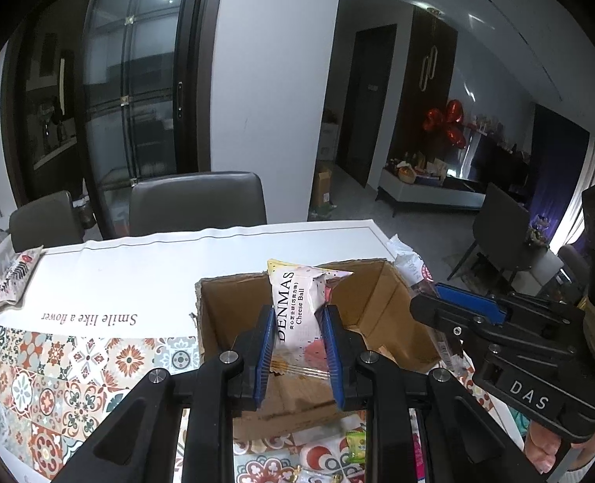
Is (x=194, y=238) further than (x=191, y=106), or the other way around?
(x=191, y=106)

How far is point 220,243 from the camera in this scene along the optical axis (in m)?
0.53

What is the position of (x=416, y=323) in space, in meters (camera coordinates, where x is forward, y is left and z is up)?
(0.247, -0.141, -0.096)

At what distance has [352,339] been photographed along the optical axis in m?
0.09

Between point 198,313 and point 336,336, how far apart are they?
5.97 inches

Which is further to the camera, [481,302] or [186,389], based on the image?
[481,302]

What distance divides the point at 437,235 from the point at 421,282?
2408mm

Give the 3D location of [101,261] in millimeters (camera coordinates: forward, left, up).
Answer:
(425, 461, -41)

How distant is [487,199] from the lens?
3.676ft

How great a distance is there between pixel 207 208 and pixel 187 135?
82.6 centimetres

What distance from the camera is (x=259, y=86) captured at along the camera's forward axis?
100.9 centimetres

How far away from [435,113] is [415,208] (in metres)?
1.08

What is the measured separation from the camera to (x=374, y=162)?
102.08 inches

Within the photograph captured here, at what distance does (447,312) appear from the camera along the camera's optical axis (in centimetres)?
11.3

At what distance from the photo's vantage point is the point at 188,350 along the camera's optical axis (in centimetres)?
31.0

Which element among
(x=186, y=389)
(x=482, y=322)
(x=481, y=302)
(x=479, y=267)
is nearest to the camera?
(x=186, y=389)

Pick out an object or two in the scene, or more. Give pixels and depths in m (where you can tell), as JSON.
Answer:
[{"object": "snack bag", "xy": [13, 275]}, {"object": "open cardboard box", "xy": [220, 318], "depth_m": 0.268}, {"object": "patterned tile cloth", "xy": [48, 377]}]

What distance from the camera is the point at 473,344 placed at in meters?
0.08
